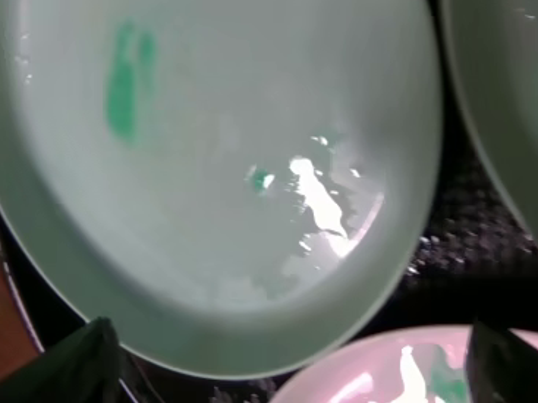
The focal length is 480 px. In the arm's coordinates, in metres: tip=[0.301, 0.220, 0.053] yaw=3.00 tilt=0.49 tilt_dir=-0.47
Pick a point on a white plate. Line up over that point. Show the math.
White plate: pixel (409, 399)
Spot straight below the gripper: (364, 261)
Gap right in the picture: about 0.015 m
Gap up in the picture: about -0.048 m
Picture right, in the arm's axes = (cos(yaw), sin(yaw)) = (cos(3.00), sin(3.00)) = (-0.990, 0.141)
Picture up, in the arm's axes = (-sin(yaw), cos(yaw)) = (-0.141, -0.990)
Move = gap right * picture right + gap up * picture up = 0.015 * (-0.990, 0.141) + (-0.048) * (-0.141, -0.990) = (-0.008, 0.050) m
Target = tip + move = (0.301, 0.220) + (-0.008, 0.050) = (0.293, 0.270) m
Length of the move = sqrt((-0.008)^2 + 0.050^2) = 0.051 m
Lined up already (within 0.02 m)? 0.051 >= 0.02, so no
